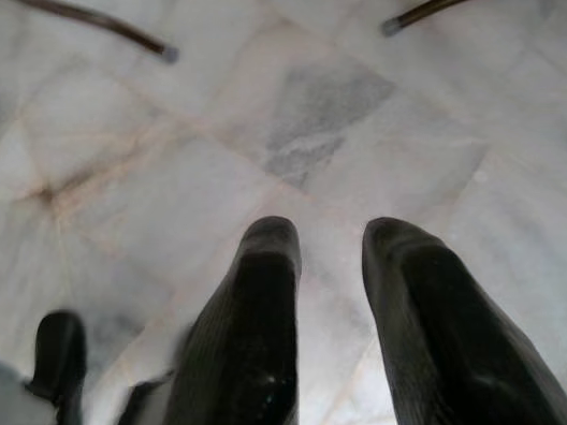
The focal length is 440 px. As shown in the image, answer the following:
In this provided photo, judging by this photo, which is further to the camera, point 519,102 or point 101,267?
point 519,102

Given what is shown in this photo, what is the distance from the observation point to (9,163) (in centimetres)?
66.7

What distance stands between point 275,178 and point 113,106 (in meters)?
0.291

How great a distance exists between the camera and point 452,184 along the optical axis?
70.5 cm

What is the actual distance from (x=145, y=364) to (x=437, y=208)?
505mm

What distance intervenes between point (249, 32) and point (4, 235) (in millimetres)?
518

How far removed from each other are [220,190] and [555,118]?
61.3 centimetres

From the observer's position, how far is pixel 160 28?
73.5 cm

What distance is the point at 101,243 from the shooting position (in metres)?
0.655

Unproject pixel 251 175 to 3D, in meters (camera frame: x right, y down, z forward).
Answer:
(-0.050, -0.059, 0.689)

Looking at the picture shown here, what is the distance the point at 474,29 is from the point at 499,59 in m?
0.075

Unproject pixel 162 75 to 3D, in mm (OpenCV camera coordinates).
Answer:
(-202, -228, 711)

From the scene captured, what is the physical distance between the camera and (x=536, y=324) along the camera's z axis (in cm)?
68.4

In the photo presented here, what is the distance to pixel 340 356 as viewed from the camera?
646mm

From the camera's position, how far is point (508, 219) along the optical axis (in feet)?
2.305

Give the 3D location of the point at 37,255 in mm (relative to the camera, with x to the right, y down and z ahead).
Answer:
(-375, 67, 646)

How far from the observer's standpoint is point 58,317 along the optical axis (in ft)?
1.884

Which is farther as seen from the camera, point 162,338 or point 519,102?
point 519,102

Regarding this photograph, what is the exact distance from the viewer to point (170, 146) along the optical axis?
2.258 ft

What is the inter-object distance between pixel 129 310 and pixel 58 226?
17.2 cm

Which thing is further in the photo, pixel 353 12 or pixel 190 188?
pixel 353 12
